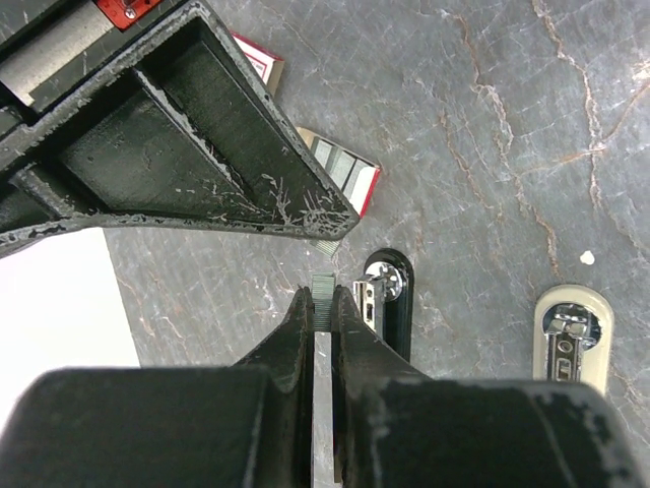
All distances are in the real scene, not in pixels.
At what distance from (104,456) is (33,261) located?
0.600 meters

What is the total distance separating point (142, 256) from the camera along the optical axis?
1.602ft

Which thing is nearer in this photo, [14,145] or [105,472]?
[105,472]

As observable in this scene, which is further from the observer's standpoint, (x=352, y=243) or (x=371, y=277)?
(x=352, y=243)

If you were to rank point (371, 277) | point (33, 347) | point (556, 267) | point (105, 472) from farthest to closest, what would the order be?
point (33, 347)
point (371, 277)
point (556, 267)
point (105, 472)

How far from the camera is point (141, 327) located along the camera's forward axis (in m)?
0.528

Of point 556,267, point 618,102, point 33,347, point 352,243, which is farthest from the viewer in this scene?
point 33,347

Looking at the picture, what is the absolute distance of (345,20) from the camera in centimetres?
26.4

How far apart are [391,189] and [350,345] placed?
192 mm

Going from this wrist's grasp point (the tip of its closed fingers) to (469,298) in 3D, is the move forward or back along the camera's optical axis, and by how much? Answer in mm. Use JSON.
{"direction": "forward", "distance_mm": 102}

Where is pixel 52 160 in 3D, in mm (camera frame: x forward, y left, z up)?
(105, 75, 23)

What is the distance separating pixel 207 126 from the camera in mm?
118

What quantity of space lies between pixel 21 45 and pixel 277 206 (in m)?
0.075

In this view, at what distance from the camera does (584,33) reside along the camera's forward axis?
7.50 inches

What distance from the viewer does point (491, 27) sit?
214 mm

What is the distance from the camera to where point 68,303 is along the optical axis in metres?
0.528

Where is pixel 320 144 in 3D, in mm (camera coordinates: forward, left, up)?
(287, 8, 72)

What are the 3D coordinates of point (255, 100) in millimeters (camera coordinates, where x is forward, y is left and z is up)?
(117, 22, 43)

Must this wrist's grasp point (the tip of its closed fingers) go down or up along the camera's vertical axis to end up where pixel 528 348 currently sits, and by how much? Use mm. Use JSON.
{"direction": "down", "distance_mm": 42}

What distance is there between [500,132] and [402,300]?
122 millimetres

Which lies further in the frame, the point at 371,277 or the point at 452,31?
the point at 371,277

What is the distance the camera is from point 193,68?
0.114 meters

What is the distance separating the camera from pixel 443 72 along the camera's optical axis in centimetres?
23.4

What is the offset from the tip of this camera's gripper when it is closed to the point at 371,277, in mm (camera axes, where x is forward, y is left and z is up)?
(116, -29, -2)

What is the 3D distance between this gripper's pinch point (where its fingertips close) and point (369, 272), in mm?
133

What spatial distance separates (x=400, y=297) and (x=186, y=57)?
20.4 centimetres

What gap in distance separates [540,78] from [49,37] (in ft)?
0.693
